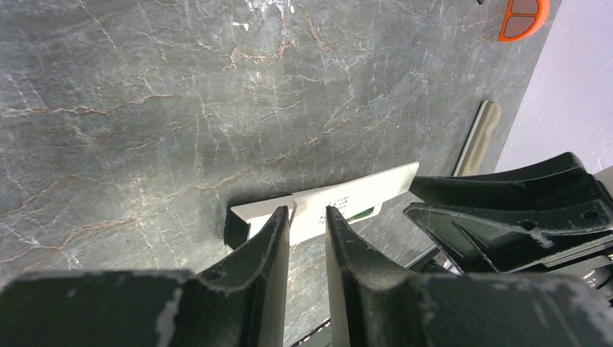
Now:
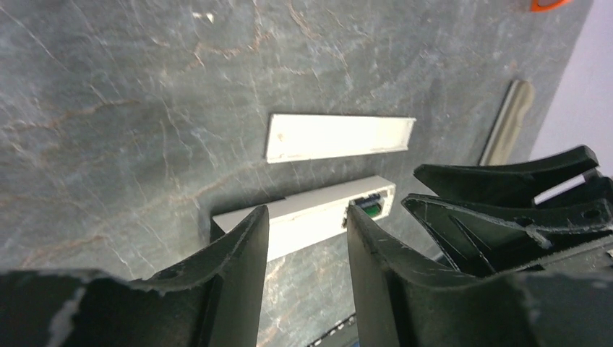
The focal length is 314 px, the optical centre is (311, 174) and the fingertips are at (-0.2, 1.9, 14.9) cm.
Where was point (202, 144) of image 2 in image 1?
[227, 138]
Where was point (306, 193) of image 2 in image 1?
[309, 191]
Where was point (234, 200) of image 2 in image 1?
[248, 193]
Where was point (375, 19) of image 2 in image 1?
[376, 38]
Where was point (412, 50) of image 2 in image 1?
[403, 68]
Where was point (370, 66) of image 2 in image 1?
[369, 79]
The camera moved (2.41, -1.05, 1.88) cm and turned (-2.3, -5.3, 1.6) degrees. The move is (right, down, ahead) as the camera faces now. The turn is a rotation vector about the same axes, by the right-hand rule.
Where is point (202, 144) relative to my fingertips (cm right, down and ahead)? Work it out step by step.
In image 1: (227, 138)
Lens distortion: small
With the camera's turn undone = (227, 138) rotated by (2.3, 5.3, -1.6) degrees = (256, 128)
Shift in x = 256 - 202 = 54 px
Pixels from centre = 256 - 311 = -55 px
Depth = (focal length · move right - pixels from centre · move ahead) / shift = (314 · 2.41 - (-55) · 1.88) / 54 = (756.74 - (-103.4)) / 54 = 860.14 / 54 = 15.9 cm
Right of the camera = (x - centre x) · depth / focal length = (202 - 311) · 15.9 / 314 = -5.5 cm
Down from the camera = (y - centre y) · depth / focal length = (144 - 174) · 15.9 / 314 = -1.5 cm
Offset = (right, down, depth) - fingertips = (-5.5, -1.5, 15.9) - (-0.2, 1.9, 14.9) = (-5.3, -3.4, 1.0) cm
If I closed now, would that point be between the fingertips? no
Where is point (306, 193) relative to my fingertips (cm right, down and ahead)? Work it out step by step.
In image 1: (309, 191)
Lens distortion: small
With the camera's turn undone = (309, 191) rotated by (2.3, 5.3, -1.6) degrees = (338, 178)
Shift in x = 338 - 306 = 32 px
Pixels from centre = 338 - 311 = 27 px
Depth = (focal length · move right - pixels from centre · move ahead) / shift = (314 · 2.41 - 27 · 1.88) / 32 = (756.74 - 50.76) / 32 = 705.98 / 32 = 22.1 cm
Right of the camera = (x - centre x) · depth / focal length = (306 - 311) · 22.1 / 314 = -0.4 cm
Down from the camera = (y - centre y) · depth / focal length = (193 - 174) · 22.1 / 314 = 1.3 cm
Offset = (right, down, depth) - fingertips = (-0.4, 1.3, 22.1) - (-0.2, 1.9, 14.9) = (-0.2, -0.6, 7.2) cm
If I closed now, would that point be between the fingertips? no
